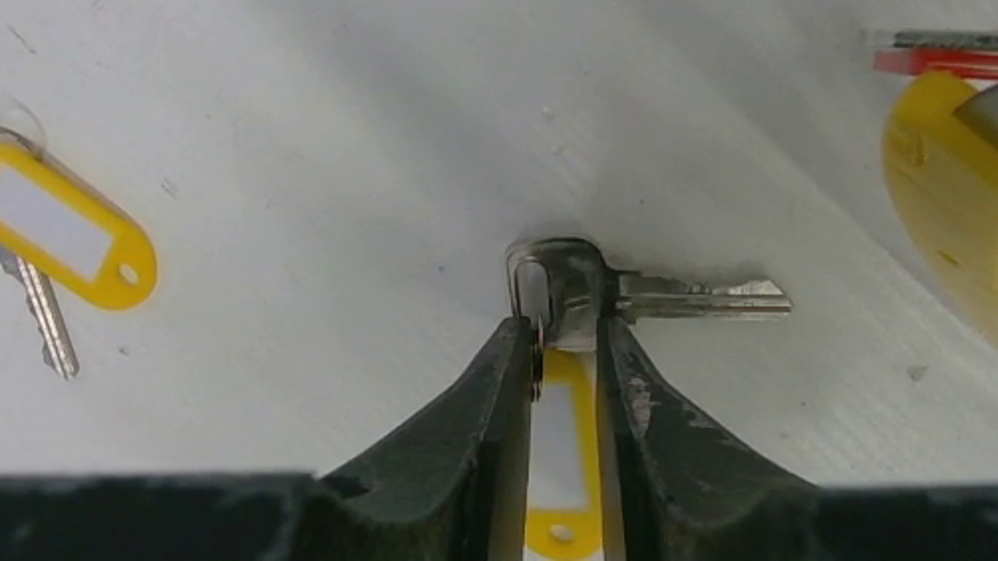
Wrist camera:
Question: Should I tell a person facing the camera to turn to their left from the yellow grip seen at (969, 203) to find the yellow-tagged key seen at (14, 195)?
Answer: no

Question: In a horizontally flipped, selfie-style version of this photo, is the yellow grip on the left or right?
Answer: left

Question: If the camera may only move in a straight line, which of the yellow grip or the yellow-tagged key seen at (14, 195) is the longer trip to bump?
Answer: the yellow-tagged key

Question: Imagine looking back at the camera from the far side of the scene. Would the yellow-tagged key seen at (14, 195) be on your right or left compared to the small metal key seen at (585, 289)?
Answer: right

